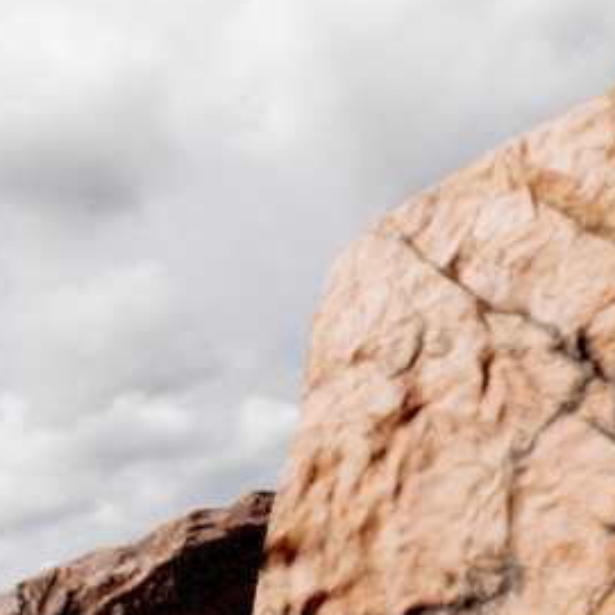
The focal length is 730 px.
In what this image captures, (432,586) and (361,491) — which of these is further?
(361,491)

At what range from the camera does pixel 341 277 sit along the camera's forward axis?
4651 cm

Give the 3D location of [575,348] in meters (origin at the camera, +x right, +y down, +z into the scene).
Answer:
(12.74, 2.01, 33.43)

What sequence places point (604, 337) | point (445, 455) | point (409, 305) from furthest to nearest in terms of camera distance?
point (409, 305) > point (445, 455) > point (604, 337)

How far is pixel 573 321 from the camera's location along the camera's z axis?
33.8 m

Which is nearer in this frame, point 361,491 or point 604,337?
point 604,337

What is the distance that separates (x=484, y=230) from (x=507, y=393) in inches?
390

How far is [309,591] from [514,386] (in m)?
14.6

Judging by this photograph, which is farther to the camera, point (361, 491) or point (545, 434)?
point (361, 491)

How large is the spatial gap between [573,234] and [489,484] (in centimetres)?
1268

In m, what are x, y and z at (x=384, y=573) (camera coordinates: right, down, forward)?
(3.94, 13.23, 35.02)

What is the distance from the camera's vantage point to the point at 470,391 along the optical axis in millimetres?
36685

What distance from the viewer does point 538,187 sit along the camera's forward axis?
121ft

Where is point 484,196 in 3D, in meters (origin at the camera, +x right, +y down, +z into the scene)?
(10.33, -6.25, 41.59)

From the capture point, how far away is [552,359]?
34.2 m

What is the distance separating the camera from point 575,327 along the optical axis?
33645 millimetres

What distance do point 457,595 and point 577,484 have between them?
25.5ft

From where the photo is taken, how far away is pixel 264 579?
37.6 m

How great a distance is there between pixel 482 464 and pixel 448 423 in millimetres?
3098

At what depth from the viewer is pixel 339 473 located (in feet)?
127

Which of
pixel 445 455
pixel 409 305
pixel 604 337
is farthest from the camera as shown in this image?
pixel 409 305

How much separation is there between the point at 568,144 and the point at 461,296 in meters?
9.48

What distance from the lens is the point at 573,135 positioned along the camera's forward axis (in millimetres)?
35327
